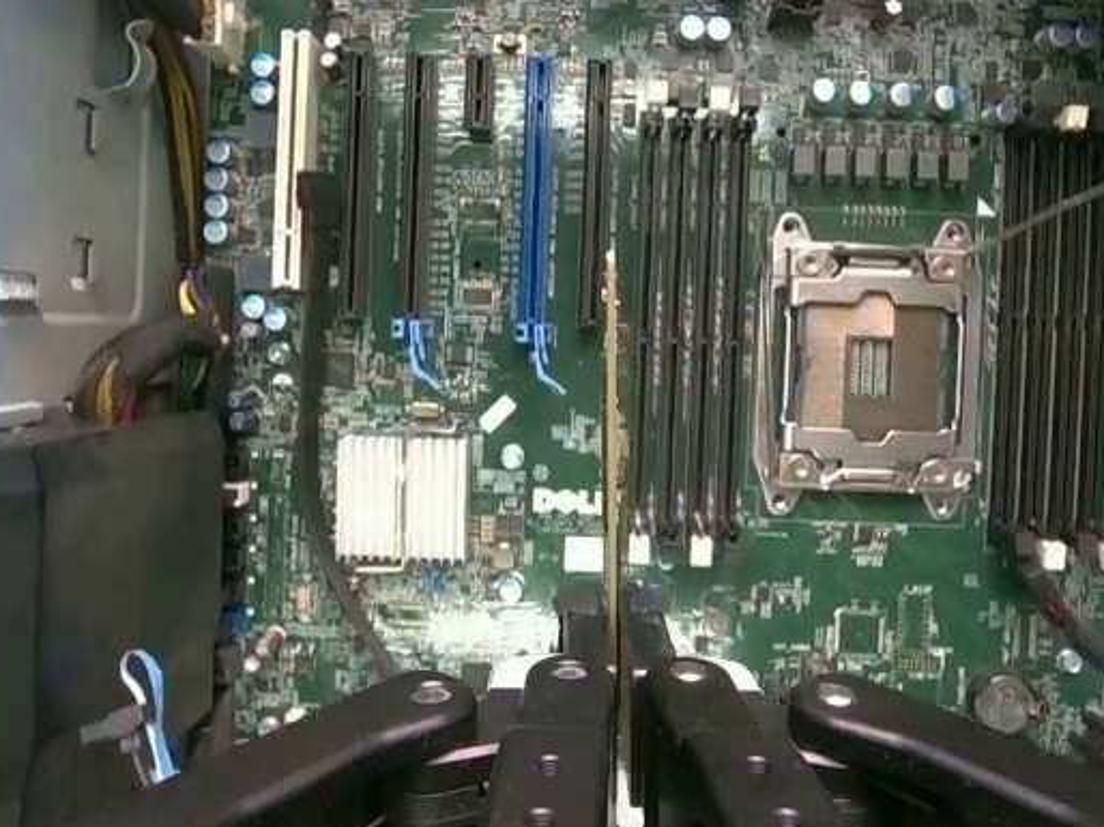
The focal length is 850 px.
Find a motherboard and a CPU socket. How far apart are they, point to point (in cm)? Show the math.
Motherboard: pixel (795, 138), depth ≈ 29.0 cm
CPU socket: pixel (866, 368), depth ≈ 29.0 cm
Gap across the image ≈ 8.3 cm
Depth gap = 29.0 − 29.0 = 0.0 cm
Straight-line distance = √(gap across the image² + depth gap²) = √(8.3² + 0.0²) = 8.3 cm
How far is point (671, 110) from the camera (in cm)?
28.9
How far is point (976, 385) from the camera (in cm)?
28.9
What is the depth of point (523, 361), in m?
0.294
